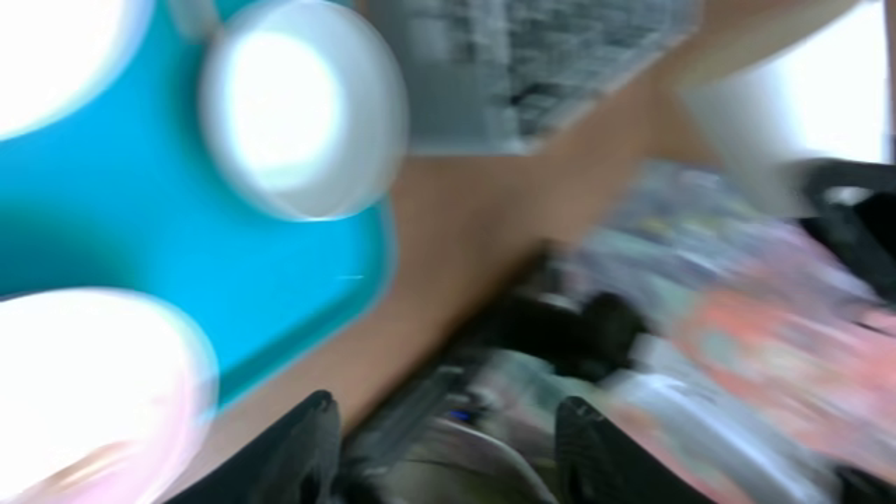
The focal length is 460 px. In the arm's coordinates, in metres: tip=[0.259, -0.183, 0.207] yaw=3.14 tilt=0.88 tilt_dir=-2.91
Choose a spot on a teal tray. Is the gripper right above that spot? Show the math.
Teal tray: at (126, 217)
Spot straight below the gripper: (124, 242)
Error right in the image ≈ 0.003 m
Error up in the image ≈ 0.013 m
Image right, in the arm's axes = (cos(yaw), sin(yaw)) = (cos(3.14), sin(3.14)) = (-1.000, 0.002)
Image up, in the arm's axes = (-sin(yaw), cos(yaw)) = (-0.002, -1.000)
Move = error right × image right + error up × image up = 0.003 × (-1.000, 0.002) + 0.013 × (-0.002, -1.000) = (-0.003, -0.013) m
Goal = tip + move = (0.259, -0.183) + (-0.003, -0.013) = (0.256, -0.196) m
Distance to move = √((-0.003)² + (-0.013)²) = 0.013 m
Lined up (within 0.02 m)? 0.013 < 0.02, so yes
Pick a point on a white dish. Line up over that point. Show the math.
White dish: at (303, 112)
Spot straight below the gripper: (124, 242)
Error right in the image ≈ 0.108 m
Error up in the image ≈ 0.066 m
Image right, in the arm's axes = (cos(yaw), sin(yaw)) = (cos(3.14), sin(3.14)) = (-1.000, 0.002)
Image up, in the arm's axes = (-sin(yaw), cos(yaw)) = (-0.002, -1.000)
Move = error right × image right + error up × image up = 0.108 × (-1.000, 0.002) + 0.066 × (-0.002, -1.000) = (-0.108, -0.066) m
Goal = tip + move = (0.259, -0.183) + (-0.108, -0.066) = (0.151, -0.249) m
Distance to move = √((-0.108)² + (-0.066)²) = 0.127 m
Lined up to begin with (within 0.02 m)? 0.127 ≥ 0.02, so no
